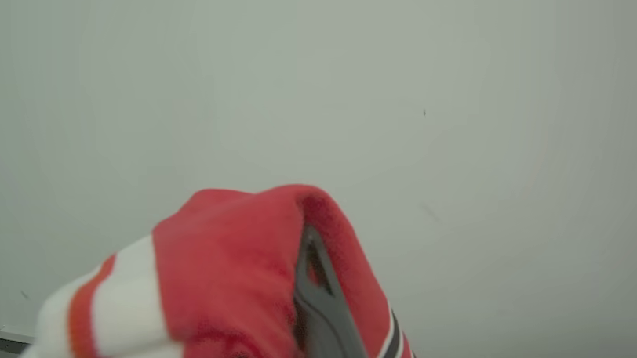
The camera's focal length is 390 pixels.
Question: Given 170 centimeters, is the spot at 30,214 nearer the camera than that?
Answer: yes

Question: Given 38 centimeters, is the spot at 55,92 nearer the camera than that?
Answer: no

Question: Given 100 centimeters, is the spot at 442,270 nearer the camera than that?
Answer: yes

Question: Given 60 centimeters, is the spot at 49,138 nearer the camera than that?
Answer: no

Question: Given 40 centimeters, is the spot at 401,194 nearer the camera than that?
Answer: no

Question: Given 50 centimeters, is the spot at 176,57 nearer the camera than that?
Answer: no

